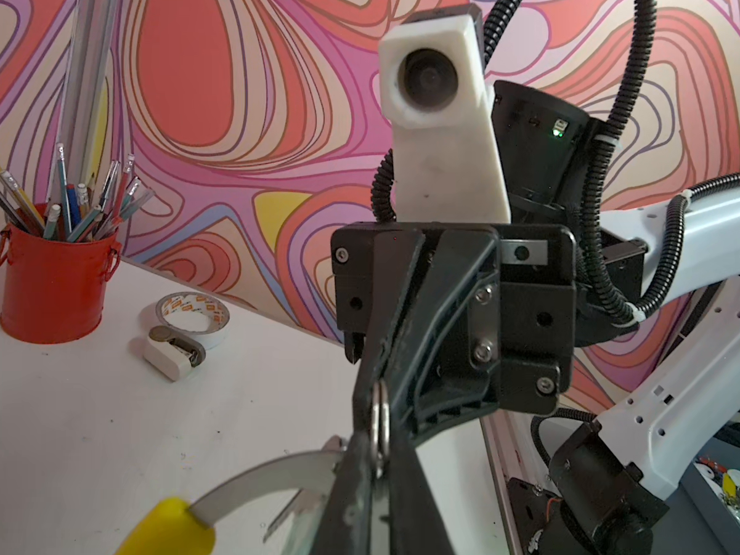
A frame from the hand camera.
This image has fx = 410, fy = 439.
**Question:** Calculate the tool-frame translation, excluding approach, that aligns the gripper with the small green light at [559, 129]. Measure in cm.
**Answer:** 9.8 cm to the right, 3.0 cm up

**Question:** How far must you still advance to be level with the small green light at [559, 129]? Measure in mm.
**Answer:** ~154 mm

